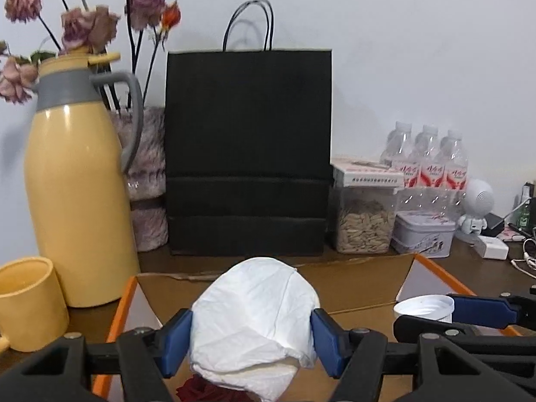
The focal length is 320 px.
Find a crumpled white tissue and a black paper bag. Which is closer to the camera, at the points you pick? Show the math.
Crumpled white tissue: at (256, 317), depth ≈ 13.1 cm
Black paper bag: at (247, 149), depth ≈ 45.2 cm
Comparison: 13.1 < 45.2
Closer to the camera: crumpled white tissue
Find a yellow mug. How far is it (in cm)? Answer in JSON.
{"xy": [21, 304], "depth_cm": 26.4}
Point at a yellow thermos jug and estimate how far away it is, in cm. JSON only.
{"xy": [79, 196], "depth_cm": 32.4}
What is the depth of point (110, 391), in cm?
17.7
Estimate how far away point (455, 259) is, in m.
0.50
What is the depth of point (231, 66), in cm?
39.3
